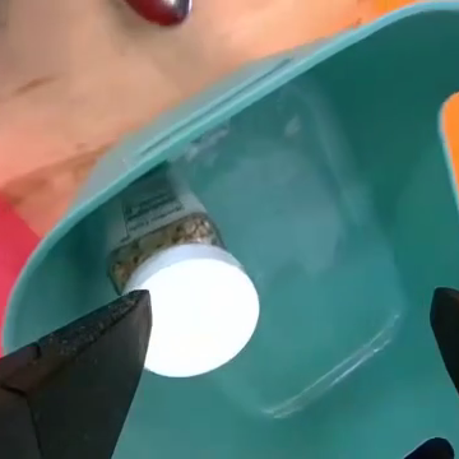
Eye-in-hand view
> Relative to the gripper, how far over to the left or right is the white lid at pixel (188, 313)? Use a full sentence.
Relative to the jaws, the side-to-side position of the white lid at pixel (188, 313) is 31 mm left.
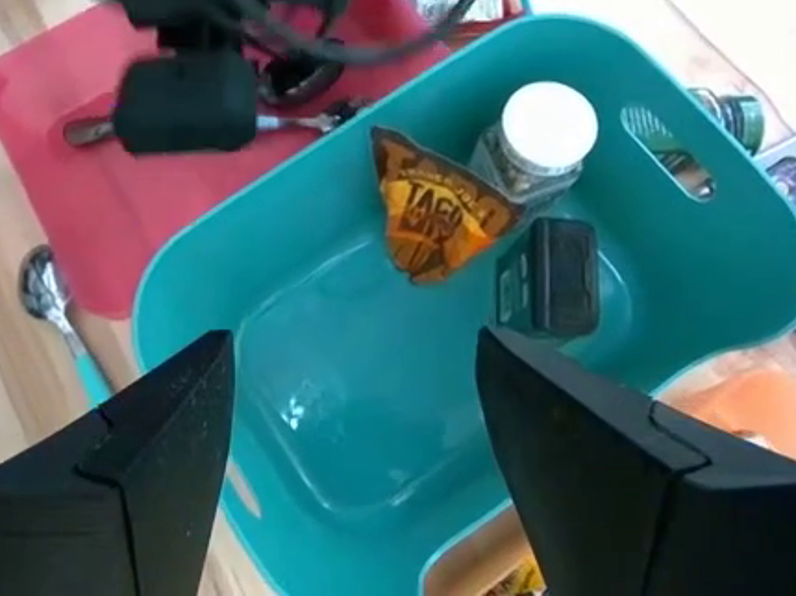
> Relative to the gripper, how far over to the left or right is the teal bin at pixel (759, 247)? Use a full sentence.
Relative to the jaws, the side-to-side position of the teal bin at pixel (759, 247) is 194 mm right.
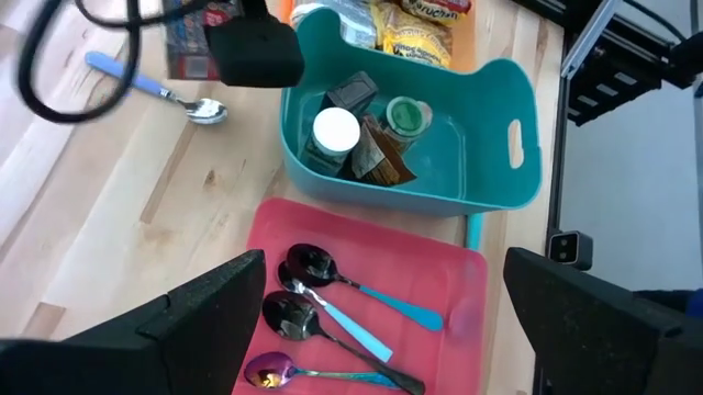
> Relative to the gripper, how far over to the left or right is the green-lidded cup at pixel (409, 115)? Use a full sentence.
Relative to the jaws, the side-to-side position of the green-lidded cup at pixel (409, 115) is 44 mm right.
